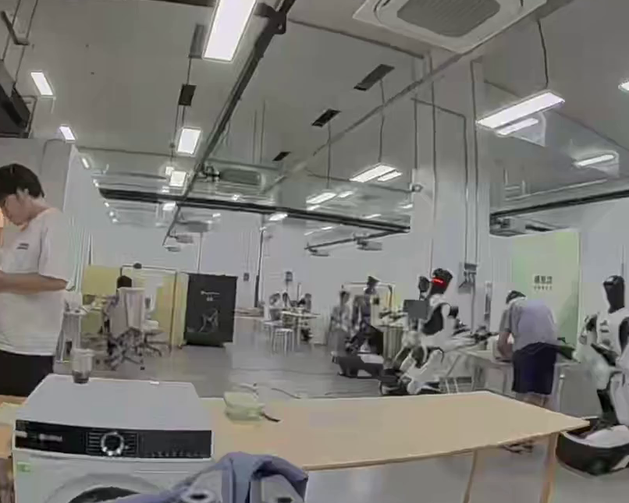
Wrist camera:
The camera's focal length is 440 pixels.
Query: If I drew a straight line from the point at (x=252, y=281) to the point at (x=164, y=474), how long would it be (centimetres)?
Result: About 702 cm
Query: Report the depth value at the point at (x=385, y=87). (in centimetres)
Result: About 800 cm
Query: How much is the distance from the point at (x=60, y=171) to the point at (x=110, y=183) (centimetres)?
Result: About 245 cm
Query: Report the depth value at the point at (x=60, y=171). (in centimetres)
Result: About 542 cm
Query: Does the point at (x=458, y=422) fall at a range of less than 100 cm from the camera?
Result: No
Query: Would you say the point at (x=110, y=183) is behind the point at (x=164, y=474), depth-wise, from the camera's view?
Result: Yes
